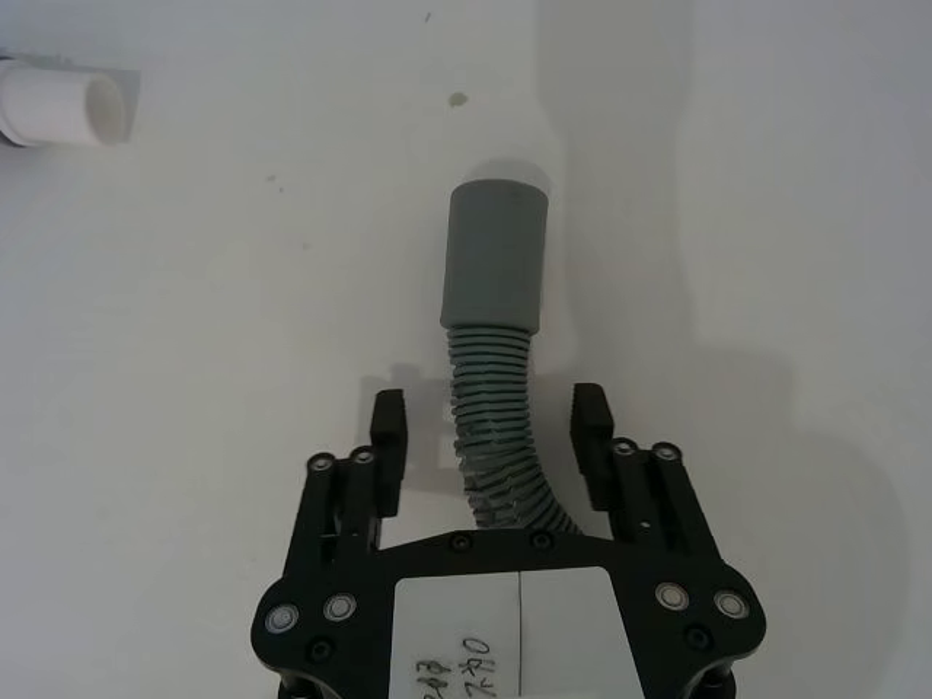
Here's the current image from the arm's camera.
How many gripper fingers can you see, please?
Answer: Two fingers
how wide the thing located at 495,255 is?
Answer: 0.025 m.
Estimate depth: the thing located at 495,255.
Answer: 0.139 m.
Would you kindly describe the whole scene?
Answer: A black two-fingered gripper reaches in from the bottom of the view, with a flexible hose ending in a smooth cylindrical cuff between and beyond its fingers. The surface is pale with a few small marks and soft shadows, and a white tubular object sits at the upper left.
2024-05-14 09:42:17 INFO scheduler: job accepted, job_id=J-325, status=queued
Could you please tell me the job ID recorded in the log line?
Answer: The job ID recorded in the log line is J-325.
Length of the thing located at 495,255?
Answer: 0.036 m.
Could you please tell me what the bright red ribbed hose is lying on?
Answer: The ribbed hose is actually grey-green rather than bright red, and it is lying on a pale surface.
